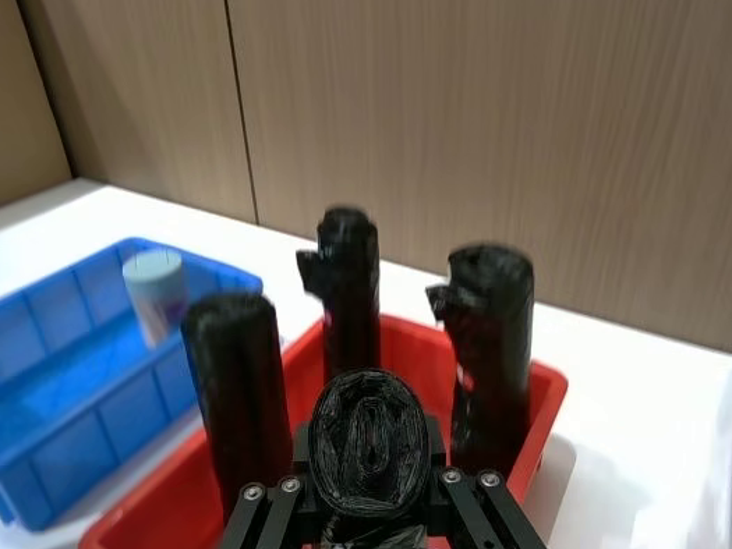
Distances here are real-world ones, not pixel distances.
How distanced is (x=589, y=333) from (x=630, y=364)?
0.159 feet

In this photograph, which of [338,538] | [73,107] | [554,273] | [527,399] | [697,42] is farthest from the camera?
[73,107]

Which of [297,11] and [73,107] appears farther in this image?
[73,107]

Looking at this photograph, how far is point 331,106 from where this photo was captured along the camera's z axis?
575mm

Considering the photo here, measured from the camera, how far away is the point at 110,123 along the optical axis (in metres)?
0.78

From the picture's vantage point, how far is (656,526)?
0.34m

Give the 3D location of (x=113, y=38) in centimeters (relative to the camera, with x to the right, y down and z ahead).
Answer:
(-32.4, -30.4, 68.8)

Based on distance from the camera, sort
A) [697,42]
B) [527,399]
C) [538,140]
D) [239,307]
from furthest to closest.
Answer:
[538,140], [697,42], [527,399], [239,307]

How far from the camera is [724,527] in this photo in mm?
219

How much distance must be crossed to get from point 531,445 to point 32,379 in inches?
15.96

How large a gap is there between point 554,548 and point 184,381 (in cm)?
27.9

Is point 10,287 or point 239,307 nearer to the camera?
point 239,307

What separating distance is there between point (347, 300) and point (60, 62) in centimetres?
66.6

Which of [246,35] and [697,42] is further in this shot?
[246,35]

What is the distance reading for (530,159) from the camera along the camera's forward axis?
491 millimetres

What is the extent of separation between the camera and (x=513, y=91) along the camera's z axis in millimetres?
470

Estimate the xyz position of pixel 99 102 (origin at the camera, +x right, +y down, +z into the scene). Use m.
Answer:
(-0.380, -0.246, 0.766)

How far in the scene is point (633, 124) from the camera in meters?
0.43

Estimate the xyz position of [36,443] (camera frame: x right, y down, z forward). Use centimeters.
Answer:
(-19.3, 10.0, 31.7)

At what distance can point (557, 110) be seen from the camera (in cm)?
45.9

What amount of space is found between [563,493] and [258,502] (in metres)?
0.29

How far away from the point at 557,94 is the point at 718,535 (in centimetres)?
34.1

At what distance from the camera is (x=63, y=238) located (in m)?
0.70
